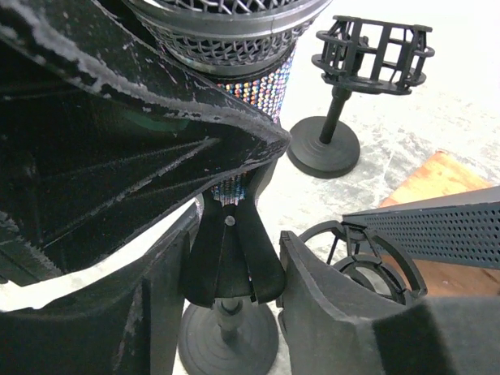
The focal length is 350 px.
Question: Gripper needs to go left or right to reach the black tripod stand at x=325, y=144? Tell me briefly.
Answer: To reach the black tripod stand at x=325, y=144, the hand has to go right.

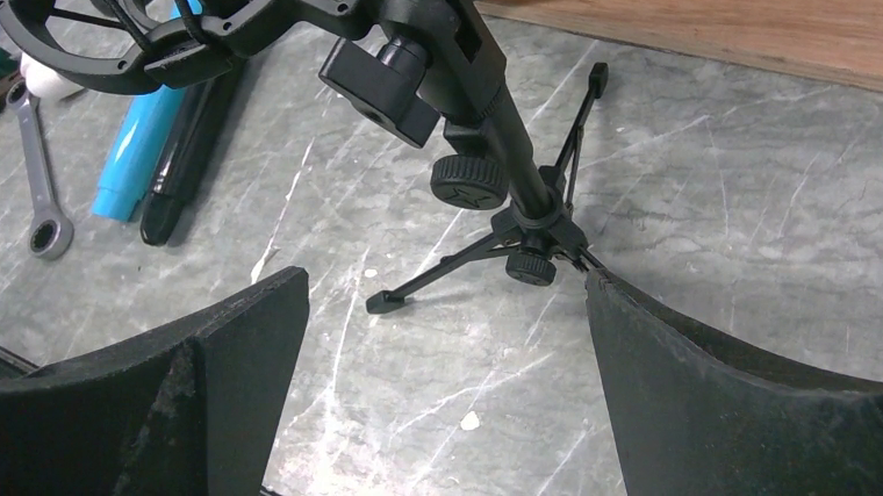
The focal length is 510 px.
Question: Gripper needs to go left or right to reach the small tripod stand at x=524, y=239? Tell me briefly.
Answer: To reach the small tripod stand at x=524, y=239, the hand has to go right.

